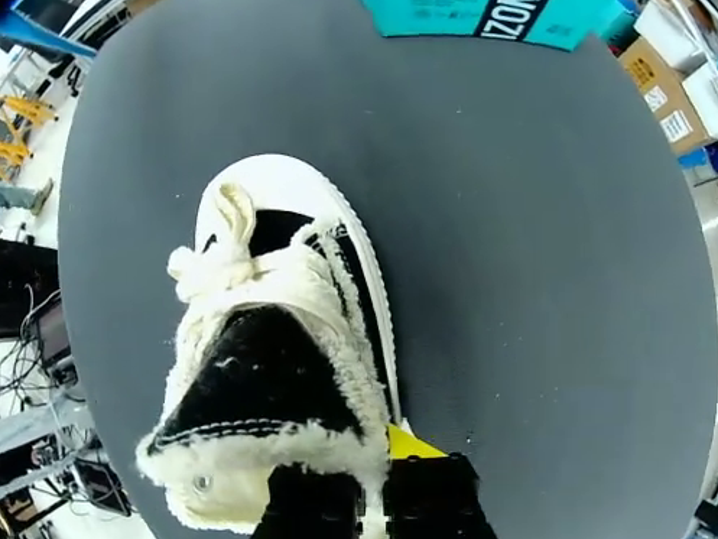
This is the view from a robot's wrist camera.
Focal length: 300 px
- point (395, 356) distance to camera: 17.6 centimeters
- point (120, 390) distance to camera: 17.6 centimeters
- point (565, 159) distance to camera: 19.4 centimeters
